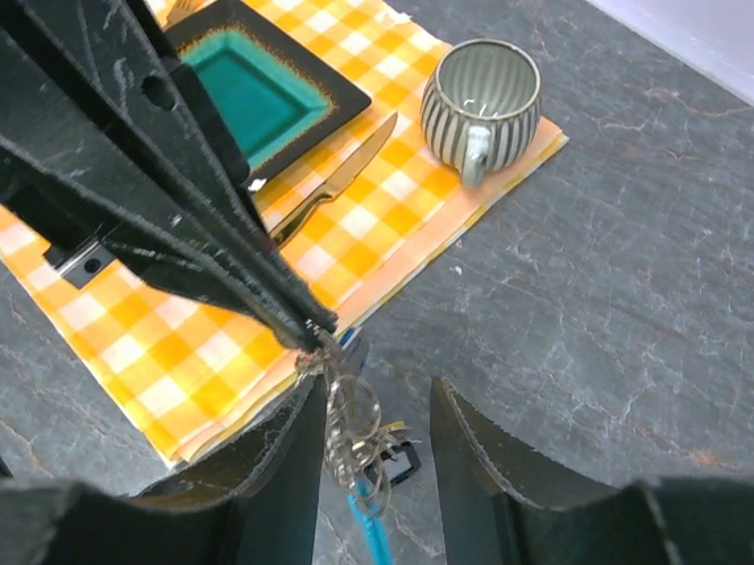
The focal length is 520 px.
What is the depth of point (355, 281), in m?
0.419
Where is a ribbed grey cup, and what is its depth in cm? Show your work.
Location: (471, 128)
Edge pixels: (434, 153), (530, 58)
Size in the image = sqrt((530 - 434)**2 + (153 - 58)**2) = 135 px
Real size ~ 10.7 cm
Depth = focal length * real size / size in the image = 520 * 10.7 / 135 = 41.2 cm
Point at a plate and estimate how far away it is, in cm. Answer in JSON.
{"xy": [277, 98], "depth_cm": 48.3}
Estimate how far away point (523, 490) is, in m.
0.072
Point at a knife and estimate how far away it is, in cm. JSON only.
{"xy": [365, 152], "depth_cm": 47.0}
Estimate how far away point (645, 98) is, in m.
0.508
